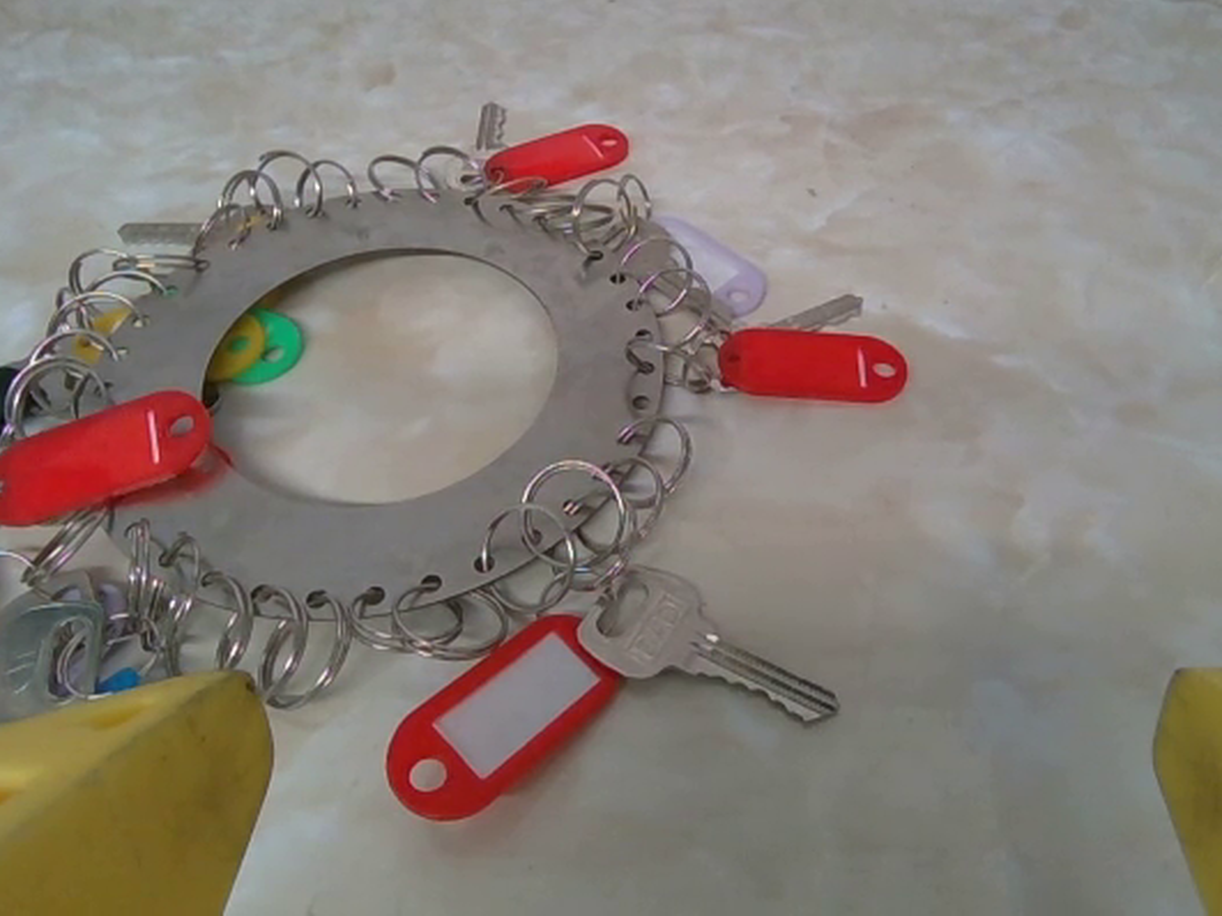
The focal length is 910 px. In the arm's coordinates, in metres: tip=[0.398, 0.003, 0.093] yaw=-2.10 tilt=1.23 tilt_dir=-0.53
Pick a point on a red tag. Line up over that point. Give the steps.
Red tag: at (505, 714)
Spot straight below the gripper: below the picture
Gap right in the picture ≈ -0.041 m
Gap up in the picture ≈ 0.034 m
Picture right, in the arm's axes = (cos(yaw), sin(yaw)) = (cos(-2.10), sin(-2.10)) = (-0.505, -0.863)
Picture up, in the arm's axes = (-sin(yaw), cos(yaw)) = (0.863, -0.505)
Move = gap right · picture right + gap up · picture up = -0.041 · (-0.505, -0.863) + 0.034 · (0.863, -0.505) = (0.050, 0.018) m
New position = tip + move = (0.398, 0.003) + (0.050, 0.018) = (0.448, 0.021) m
Distance to move = √(0.050² + 0.018²) = 0.053 m
Lined up before the move (within 0.02 m)? 0.053 ≥ 0.02, so no
